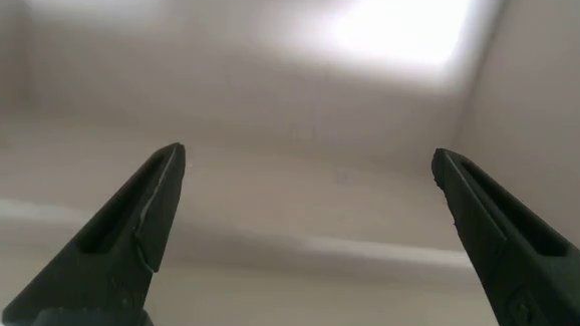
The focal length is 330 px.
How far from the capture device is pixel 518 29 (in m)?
0.23

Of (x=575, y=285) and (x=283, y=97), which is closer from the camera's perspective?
(x=575, y=285)

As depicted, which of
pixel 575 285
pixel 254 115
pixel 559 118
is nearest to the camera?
pixel 575 285

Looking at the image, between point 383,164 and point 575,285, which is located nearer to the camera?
point 575,285

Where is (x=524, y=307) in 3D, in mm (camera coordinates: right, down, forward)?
(63, 39, 89)

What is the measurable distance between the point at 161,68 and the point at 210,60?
37 millimetres

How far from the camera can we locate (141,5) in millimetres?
228

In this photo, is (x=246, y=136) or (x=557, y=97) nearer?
(x=557, y=97)

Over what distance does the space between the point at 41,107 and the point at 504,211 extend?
0.963 ft

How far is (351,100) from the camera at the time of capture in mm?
266

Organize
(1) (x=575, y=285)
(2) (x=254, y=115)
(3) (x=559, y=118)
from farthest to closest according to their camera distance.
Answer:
(2) (x=254, y=115), (3) (x=559, y=118), (1) (x=575, y=285)

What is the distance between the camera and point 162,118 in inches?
10.02

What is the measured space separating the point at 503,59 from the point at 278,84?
163mm

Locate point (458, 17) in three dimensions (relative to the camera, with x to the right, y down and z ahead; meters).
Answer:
(0.126, -0.109, 0.248)

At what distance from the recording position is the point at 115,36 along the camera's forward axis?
0.23m

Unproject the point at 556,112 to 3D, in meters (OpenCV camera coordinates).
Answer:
(0.155, -0.029, 0.193)

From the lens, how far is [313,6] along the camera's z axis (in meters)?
0.24

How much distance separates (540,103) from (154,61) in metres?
0.26

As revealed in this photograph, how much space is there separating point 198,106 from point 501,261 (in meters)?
0.22

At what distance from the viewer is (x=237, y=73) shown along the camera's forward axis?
0.823ft

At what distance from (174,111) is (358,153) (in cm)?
15.3

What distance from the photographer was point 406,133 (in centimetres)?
27.8

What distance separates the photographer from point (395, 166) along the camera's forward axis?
28.7cm
